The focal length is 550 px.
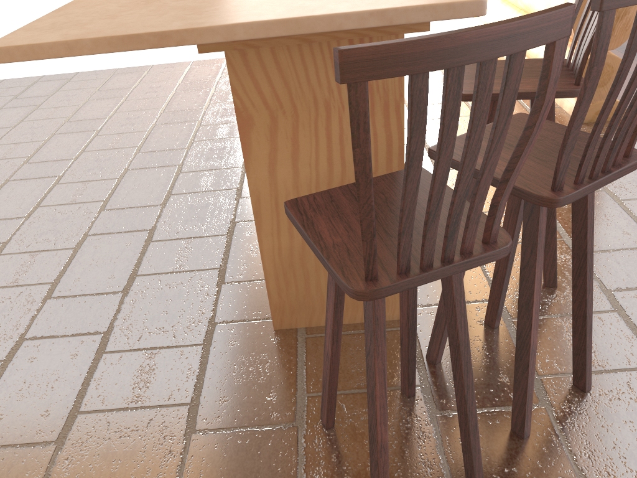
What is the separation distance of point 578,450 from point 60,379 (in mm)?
1840

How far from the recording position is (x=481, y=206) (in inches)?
41.4

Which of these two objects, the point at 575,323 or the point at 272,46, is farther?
the point at 575,323

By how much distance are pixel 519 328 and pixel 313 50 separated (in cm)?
102

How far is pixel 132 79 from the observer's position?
220 inches

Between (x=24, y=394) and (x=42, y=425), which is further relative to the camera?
(x=24, y=394)

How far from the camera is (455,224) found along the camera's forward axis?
3.44 feet

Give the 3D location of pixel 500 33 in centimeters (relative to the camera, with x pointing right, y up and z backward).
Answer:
(26, 30, -80)

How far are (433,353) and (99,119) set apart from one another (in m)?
3.74

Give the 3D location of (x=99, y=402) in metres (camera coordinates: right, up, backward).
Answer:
(-0.80, -0.59, -2.01)

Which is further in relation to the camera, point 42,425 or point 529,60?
point 529,60

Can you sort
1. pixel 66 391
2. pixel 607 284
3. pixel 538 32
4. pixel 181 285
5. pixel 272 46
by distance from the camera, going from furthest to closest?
pixel 181 285
pixel 607 284
pixel 66 391
pixel 272 46
pixel 538 32

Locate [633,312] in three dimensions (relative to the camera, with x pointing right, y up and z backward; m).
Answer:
(1.23, -0.29, -2.15)

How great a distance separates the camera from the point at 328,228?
49.3 inches

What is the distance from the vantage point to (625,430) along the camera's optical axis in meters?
1.72

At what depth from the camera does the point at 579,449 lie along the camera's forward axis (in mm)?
1680

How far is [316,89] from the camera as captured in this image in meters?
1.71

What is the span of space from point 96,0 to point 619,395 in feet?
7.01

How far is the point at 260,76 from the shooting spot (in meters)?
1.69

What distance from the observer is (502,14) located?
191 inches

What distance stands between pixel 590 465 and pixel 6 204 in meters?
3.41

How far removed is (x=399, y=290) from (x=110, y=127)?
3.97 m

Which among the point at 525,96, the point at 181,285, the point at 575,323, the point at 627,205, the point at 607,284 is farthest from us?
the point at 627,205
